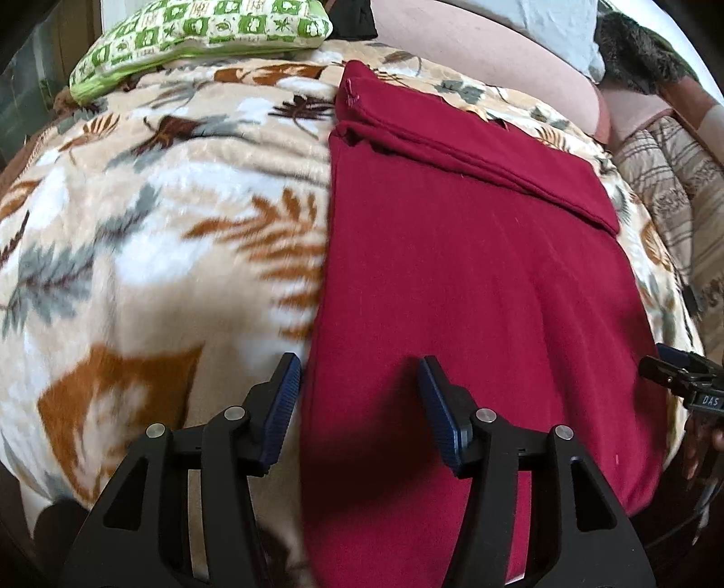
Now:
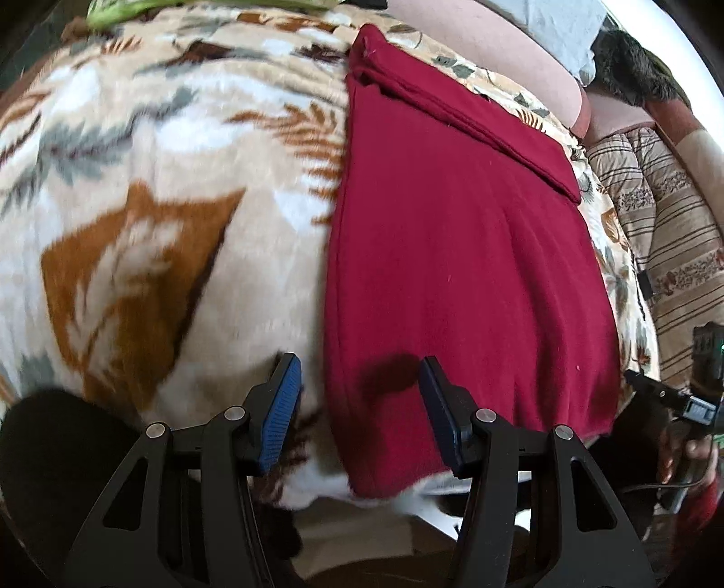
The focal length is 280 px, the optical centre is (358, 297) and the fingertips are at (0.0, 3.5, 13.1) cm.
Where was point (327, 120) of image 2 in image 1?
[304, 210]
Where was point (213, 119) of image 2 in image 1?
[172, 233]
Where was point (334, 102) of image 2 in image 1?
[313, 179]
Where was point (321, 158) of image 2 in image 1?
[294, 278]
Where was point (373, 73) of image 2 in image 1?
[360, 127]
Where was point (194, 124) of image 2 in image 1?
[153, 242]
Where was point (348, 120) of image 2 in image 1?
[331, 203]
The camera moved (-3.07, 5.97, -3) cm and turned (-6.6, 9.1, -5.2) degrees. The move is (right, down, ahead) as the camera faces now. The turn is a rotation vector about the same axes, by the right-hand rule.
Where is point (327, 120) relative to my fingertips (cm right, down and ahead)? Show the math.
Match in image 1: (304, 210)
Lens distortion: large, but it mostly cancels out here
With the camera's turn undone = (304, 210) rotated by (6.6, -9.1, 5.2) degrees = (263, 161)
Disparity in x = 263 − 327 = -64 px
Pixels from centre = 263 − 358 = -95 px
Depth = (focal length × move right − pixels from centre × move ahead) / disparity = (280 × (-3.07) − (-95) × (-3)) / (-64) = (-859.6 − 285) / (-64) = -1144.6 / (-64) = 17.9 cm
Right of the camera ≈ -2.3 cm
Down from the camera ≈ -13.4 cm
Offset = (right, down, depth) − fingertips = (-2.3, -13.4, 17.9) − (0.0, 3.5, 13.1) = (-2.3, -16.9, 4.8) cm
Between the fingers? no
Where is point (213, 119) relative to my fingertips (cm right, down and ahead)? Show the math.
Match in image 1: (172, 233)
Lens distortion: large, but it mostly cancels out here
With the camera's turn undone = (172, 233) rotated by (6.6, -9.1, 5.2) degrees = (100, 165)
Disparity in x = 100 − 213 = -113 px
Pixels from centre = 100 − 358 = -258 px
Depth = (focal length × move right − pixels from centre × move ahead) / disparity = (280 × (-3.07) − (-258) × (-3)) / (-113) = (-859.6 − 774) / (-113) = -1633.6 / (-113) = 14.5 cm
Right of the camera ≈ -10.1 cm
Down from the camera ≈ -12.4 cm
Offset = (right, down, depth) − fingertips = (-10.1, -12.4, 14.5) − (0.0, 3.5, 13.1) = (-10.1, -15.9, 1.4) cm
Between the fingers? no
